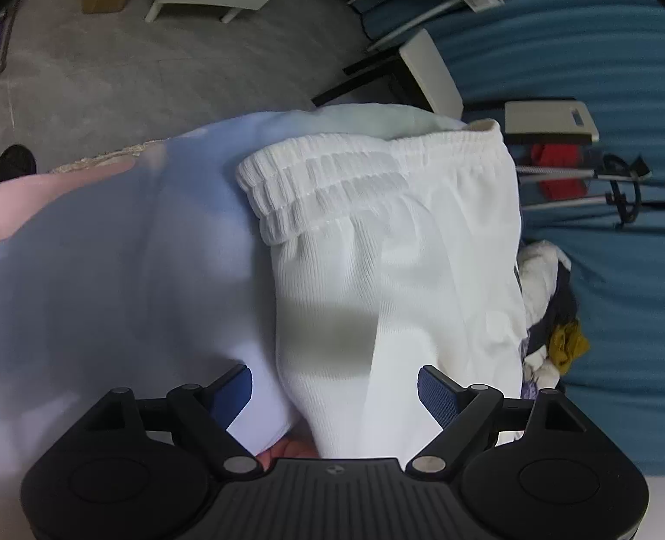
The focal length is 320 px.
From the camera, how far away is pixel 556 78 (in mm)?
1116

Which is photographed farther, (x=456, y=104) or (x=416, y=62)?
(x=456, y=104)

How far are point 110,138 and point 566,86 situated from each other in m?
1.846

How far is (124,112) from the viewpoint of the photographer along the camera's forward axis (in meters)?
0.693

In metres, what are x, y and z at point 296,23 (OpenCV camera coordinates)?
(-0.167, -1.121, 1.168)

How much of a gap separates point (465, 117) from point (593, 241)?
890 millimetres

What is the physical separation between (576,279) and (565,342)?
40.3 cm

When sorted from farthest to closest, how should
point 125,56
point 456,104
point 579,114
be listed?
point 456,104, point 579,114, point 125,56

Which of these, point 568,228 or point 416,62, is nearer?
point 416,62

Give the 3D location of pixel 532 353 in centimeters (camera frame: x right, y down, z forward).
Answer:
(83.2, 33.3, 114.6)

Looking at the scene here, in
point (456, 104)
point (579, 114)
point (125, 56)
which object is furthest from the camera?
point (456, 104)

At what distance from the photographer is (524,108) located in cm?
109.8

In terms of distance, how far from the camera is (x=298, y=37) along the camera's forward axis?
1.177 meters

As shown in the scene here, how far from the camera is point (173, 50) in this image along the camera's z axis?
0.786 m

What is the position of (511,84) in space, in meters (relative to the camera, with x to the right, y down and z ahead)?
(0.888, -0.958, 1.281)

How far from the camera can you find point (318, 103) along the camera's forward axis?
1.228 meters

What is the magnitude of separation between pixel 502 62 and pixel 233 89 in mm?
1313

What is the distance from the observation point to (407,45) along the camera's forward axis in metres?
0.955

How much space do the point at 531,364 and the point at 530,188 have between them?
0.851 m

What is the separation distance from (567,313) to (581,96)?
1.071m

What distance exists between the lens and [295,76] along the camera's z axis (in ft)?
3.793

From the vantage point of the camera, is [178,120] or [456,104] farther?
[456,104]

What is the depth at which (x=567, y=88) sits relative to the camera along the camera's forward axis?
1099 millimetres
